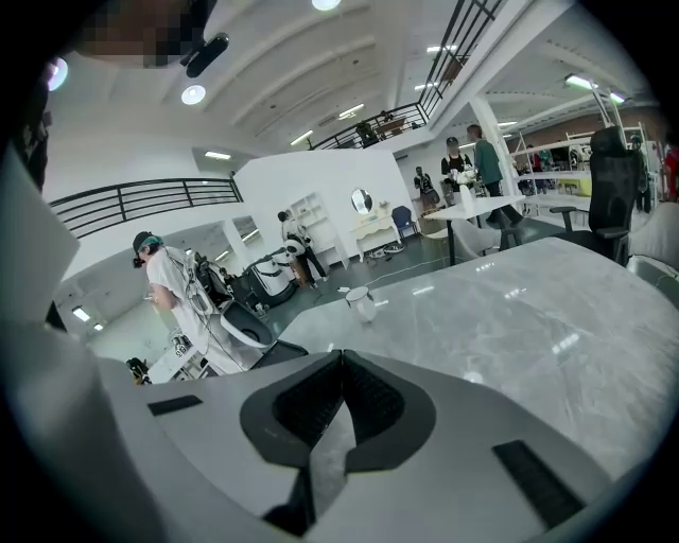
<question>Is the distance from the camera to point x=288, y=204 greater than the distance to point x=371, y=266? Return a boolean.</question>
<answer>True</answer>
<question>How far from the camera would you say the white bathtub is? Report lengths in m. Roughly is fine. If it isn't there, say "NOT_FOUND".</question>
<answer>NOT_FOUND</answer>
<question>please estimate depth for point x=238, y=248
Report lengths in m. Roughly is fine.</question>
<answer>The camera is 3.5 m from point x=238, y=248.</answer>
<question>Locate the white cup and estimate the distance from the camera (m). If it isn't there, say "NOT_FOUND".</question>
<answer>x=363, y=302, 0.4 m</answer>
